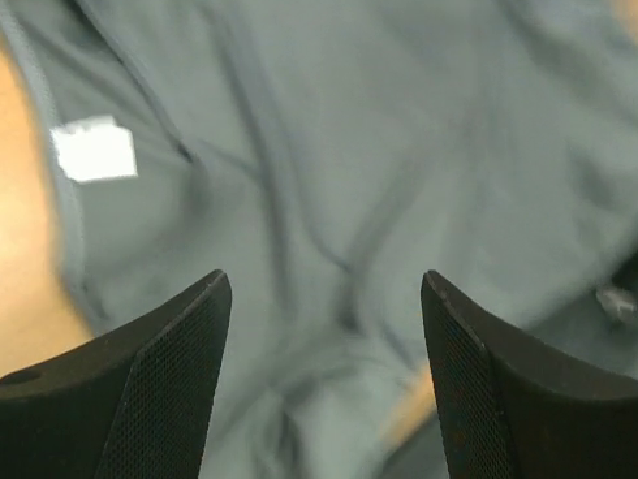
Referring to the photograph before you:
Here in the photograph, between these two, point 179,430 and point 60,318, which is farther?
point 60,318

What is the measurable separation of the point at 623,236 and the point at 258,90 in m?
0.357

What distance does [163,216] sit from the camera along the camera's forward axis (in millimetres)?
282

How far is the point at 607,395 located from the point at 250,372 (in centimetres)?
26.1

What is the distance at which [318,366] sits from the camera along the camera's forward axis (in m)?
0.322

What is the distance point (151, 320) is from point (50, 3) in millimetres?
227

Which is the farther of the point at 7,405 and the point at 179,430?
the point at 179,430

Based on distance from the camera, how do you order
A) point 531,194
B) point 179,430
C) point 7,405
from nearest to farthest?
1. point 7,405
2. point 179,430
3. point 531,194

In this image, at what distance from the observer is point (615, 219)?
446 millimetres

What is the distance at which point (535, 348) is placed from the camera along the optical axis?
8.8 centimetres

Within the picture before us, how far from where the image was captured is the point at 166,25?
28.1cm

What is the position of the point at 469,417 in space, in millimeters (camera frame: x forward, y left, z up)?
(93, -27, -32)

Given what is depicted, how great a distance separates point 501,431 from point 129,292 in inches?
9.39

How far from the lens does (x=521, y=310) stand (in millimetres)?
397

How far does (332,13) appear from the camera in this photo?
12.77 inches

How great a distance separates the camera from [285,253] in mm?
312

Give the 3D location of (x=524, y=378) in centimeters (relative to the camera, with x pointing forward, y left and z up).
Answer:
(7.2, -3.0, -2.0)

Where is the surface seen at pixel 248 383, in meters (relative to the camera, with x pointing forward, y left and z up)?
(0.304, 0.041, -0.084)

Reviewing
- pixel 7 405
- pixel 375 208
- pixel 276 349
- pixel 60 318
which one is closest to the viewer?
pixel 7 405

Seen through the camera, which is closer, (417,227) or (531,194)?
(417,227)

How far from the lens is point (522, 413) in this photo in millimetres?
64

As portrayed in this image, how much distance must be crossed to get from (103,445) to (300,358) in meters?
0.247

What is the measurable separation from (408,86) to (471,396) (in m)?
0.295
